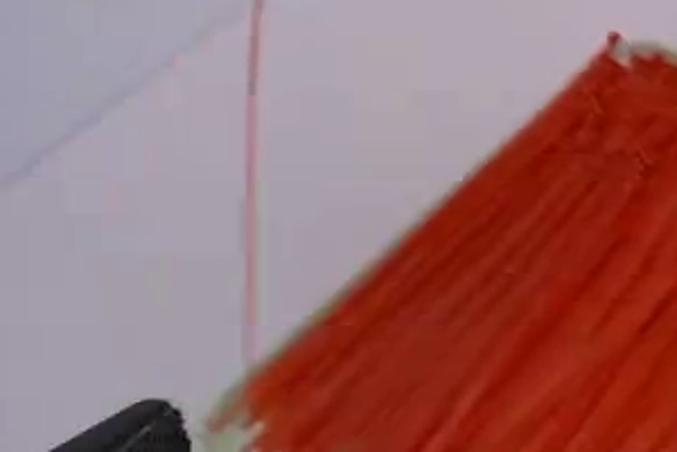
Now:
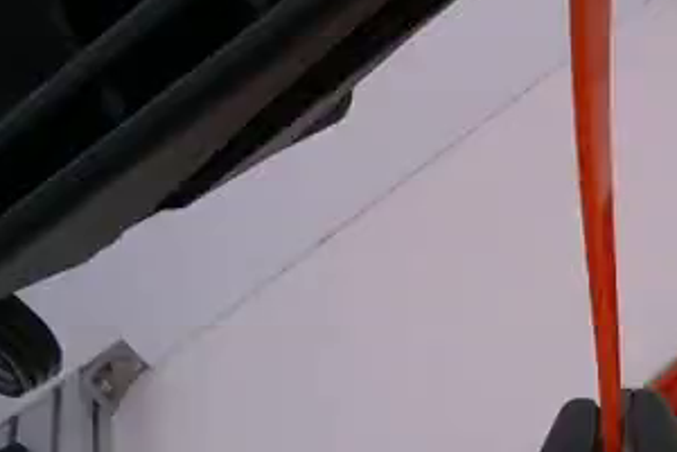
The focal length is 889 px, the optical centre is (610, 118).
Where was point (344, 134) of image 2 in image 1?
[88, 20]
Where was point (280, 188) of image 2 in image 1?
[19, 79]
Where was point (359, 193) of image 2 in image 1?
[111, 81]
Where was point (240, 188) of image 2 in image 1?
out of view
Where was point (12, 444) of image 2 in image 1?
out of view
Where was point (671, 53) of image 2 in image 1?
out of view
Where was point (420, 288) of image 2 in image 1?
[185, 167]
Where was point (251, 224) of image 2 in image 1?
out of view
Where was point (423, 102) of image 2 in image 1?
out of view
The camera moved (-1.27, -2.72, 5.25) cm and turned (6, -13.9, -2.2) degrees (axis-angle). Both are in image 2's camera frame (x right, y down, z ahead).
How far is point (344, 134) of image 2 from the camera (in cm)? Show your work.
Same point in image 1: (88, 20)
Lens distortion: small
Without the rotation = (88, 20) rotated by (-6, 13.9, 2.2) degrees = (351, 105)
Shift in y = 105 - 134 = -29 px
Pixels from centre = 105 - 118 = -13 px
Depth = (focal length * move down - pixels from centre * move ahead) / shift = (889 * (-2.72) - (-13) * 5.25) / (-29) = (-2418.08 - (-68.25)) / (-29) = -2349.83 / (-29) = 81.0 cm
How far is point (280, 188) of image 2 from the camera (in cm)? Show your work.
Same point in image 1: (19, 79)
Lens distortion: too large to triangulate
Depth: about 78.4 cm
